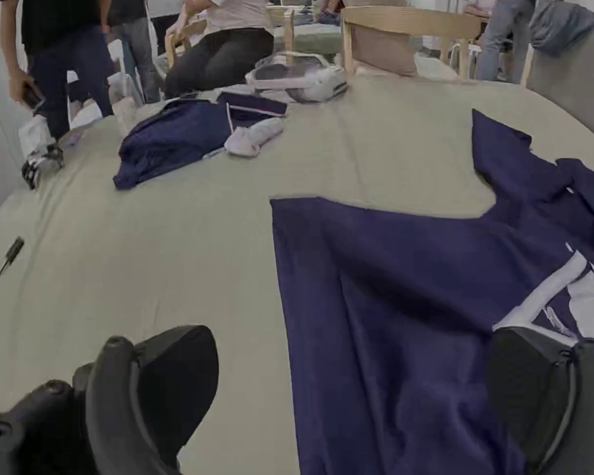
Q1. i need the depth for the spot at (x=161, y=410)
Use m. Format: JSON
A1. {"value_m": 0.065}

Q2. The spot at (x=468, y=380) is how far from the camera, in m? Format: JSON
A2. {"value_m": 0.186}

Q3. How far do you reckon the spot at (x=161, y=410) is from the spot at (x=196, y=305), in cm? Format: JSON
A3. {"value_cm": 24.4}

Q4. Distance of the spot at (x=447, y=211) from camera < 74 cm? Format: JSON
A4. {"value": true}

